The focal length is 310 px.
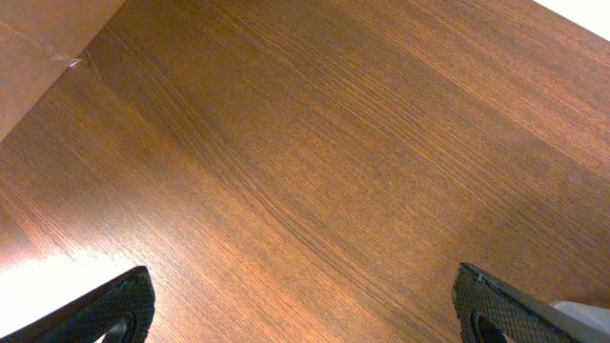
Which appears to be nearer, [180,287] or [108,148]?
[180,287]

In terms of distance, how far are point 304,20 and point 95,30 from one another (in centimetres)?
30.5

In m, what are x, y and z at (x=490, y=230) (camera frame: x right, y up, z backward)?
(0.208, -0.065, -0.347)

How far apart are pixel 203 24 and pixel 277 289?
0.37 metres

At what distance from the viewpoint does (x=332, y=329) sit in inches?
13.67

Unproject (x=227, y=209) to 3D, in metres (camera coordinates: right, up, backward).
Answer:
(-0.098, -0.045, -0.383)

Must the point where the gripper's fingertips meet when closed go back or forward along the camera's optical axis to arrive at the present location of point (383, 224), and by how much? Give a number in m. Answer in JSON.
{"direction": "forward", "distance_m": 0.265}

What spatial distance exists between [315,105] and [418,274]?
236 millimetres

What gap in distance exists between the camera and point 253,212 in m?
0.38

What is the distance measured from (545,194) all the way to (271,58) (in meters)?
0.37

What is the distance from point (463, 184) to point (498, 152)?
56mm

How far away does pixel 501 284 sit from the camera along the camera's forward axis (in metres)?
0.08

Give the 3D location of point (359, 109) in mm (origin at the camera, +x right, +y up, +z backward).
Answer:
(66, 79, -386)

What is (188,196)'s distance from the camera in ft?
1.28

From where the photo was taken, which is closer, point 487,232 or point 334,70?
point 487,232

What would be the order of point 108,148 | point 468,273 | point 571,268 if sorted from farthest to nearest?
point 108,148, point 571,268, point 468,273

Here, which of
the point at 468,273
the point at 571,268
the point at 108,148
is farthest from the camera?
the point at 108,148

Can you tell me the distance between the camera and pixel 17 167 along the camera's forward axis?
42.3cm

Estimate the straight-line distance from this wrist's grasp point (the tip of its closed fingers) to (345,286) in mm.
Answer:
279

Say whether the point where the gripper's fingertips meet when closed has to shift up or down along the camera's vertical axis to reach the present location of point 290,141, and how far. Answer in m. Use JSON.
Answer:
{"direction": "up", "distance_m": 0.073}

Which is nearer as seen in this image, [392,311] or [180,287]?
[392,311]

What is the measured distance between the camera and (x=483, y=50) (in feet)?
1.25

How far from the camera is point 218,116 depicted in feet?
1.33

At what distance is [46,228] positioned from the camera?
40.3 centimetres

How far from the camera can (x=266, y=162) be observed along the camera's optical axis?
15.26 inches

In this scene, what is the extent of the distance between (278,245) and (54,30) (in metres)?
0.41

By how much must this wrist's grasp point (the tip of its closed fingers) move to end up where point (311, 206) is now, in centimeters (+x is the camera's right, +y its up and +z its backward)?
(0.7, -0.7, -27.7)
